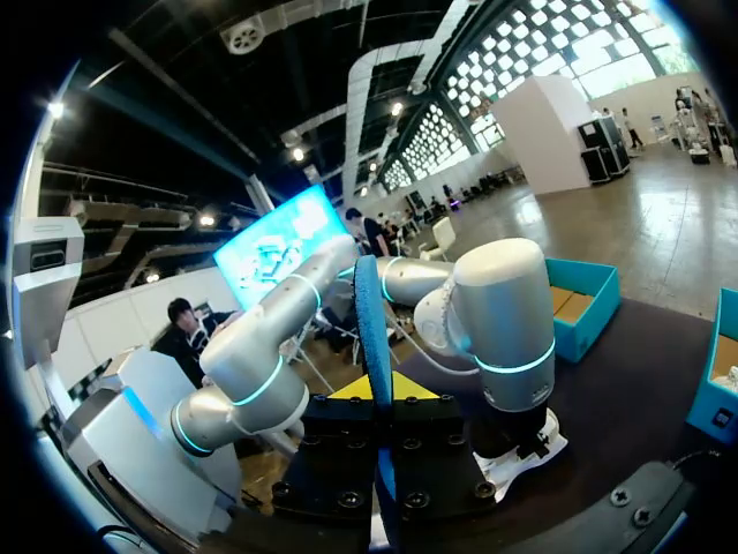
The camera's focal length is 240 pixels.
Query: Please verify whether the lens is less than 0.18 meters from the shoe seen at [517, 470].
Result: nope
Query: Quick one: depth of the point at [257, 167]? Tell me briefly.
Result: From the viewpoint of this photo, the point at [257, 167] is 4.93 meters away.
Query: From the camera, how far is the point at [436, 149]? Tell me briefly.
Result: The camera is separated from the point at [436, 149] by 6.74 meters.
